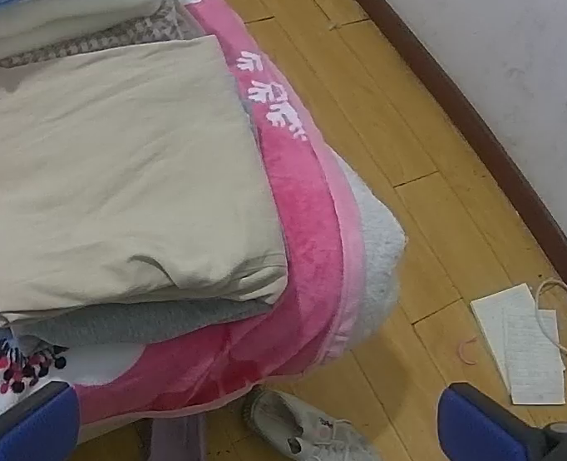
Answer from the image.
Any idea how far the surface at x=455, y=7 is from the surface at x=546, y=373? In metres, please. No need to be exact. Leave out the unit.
0.8

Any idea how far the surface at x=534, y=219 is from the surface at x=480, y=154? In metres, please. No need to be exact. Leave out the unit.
0.2

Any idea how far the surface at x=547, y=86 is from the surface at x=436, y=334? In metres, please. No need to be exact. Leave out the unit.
0.5

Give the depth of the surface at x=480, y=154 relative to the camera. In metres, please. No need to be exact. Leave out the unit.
1.4

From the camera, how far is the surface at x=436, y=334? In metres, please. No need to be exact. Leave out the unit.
1.2

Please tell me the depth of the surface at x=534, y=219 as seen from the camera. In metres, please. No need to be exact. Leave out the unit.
1.3

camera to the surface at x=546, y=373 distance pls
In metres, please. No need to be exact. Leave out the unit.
1.2

